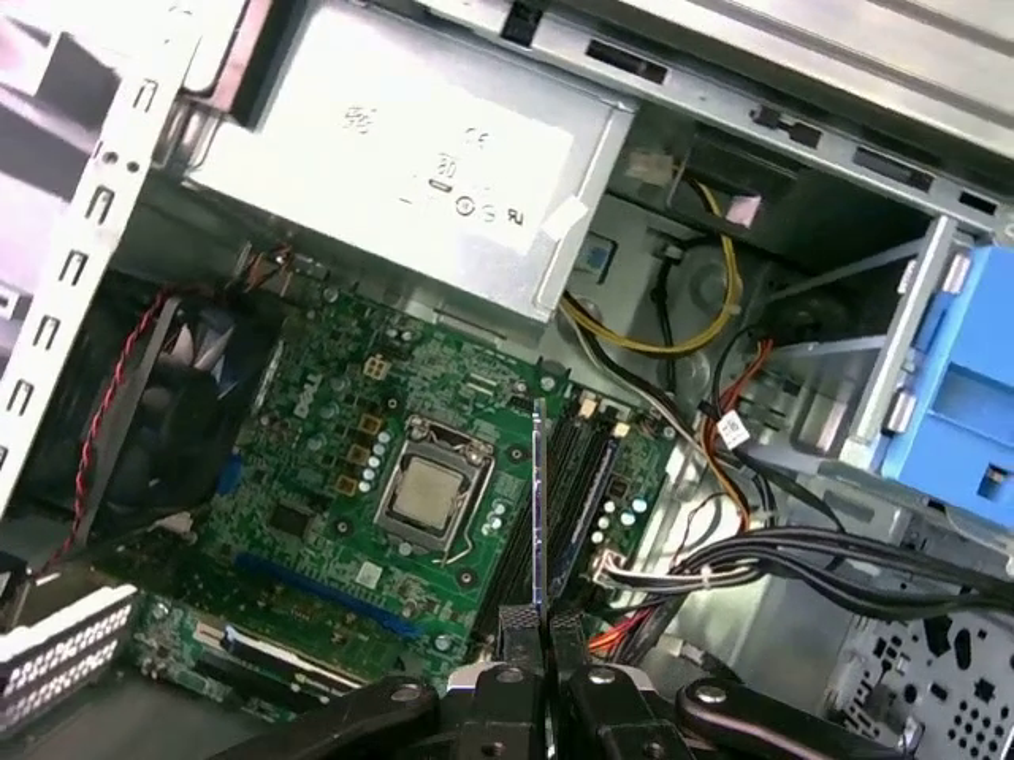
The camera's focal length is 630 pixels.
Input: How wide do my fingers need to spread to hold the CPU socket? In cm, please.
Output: 4.8 cm.
